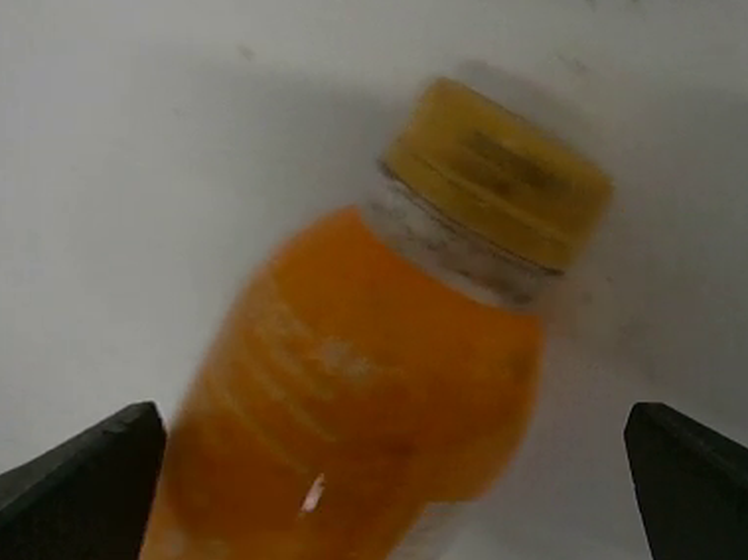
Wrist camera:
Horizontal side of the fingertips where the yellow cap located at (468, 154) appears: right
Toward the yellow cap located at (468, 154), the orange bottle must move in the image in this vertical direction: up.
